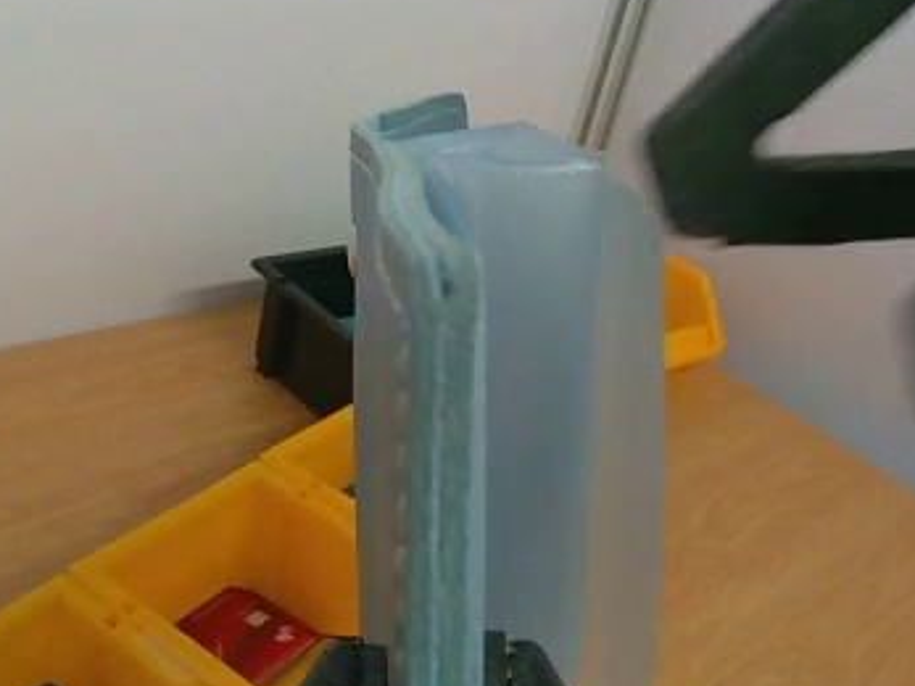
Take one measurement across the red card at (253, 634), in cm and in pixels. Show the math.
Physical size ≈ 5.3 cm
Edge pixels: (208, 601), (291, 662)
Size in the image = √((291 - 208)² + (662 - 601)²) = 103 px
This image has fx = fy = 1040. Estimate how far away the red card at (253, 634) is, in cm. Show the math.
Distance from the camera = focal length × physical size / size in the image = 1040 × 5.3 / 103 = 53.5 cm
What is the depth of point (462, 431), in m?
0.08
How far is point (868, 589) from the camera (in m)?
0.66
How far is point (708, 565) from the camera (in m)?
0.65
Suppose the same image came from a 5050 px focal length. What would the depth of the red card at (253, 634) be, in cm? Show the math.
Distance from the camera = focal length × physical size / size in the image = 5050 × 5.3 / 103 = 259.9 cm
